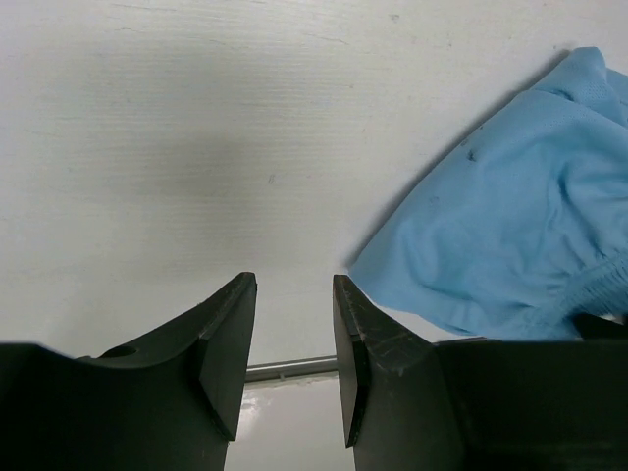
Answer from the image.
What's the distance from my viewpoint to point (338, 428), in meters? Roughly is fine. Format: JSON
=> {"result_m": 0.48}
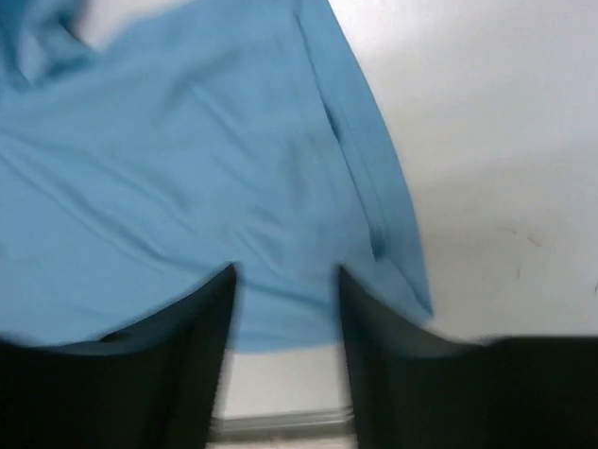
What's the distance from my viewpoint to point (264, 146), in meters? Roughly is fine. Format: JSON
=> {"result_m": 0.26}
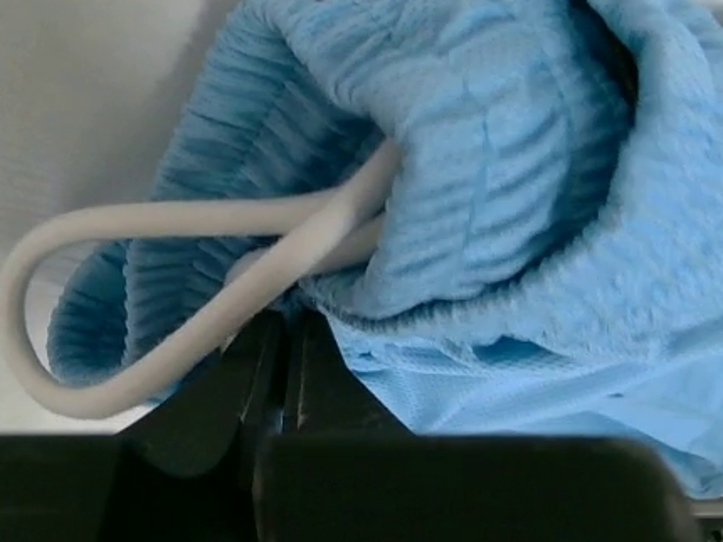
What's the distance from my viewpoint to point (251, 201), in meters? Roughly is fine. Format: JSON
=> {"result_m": 0.12}
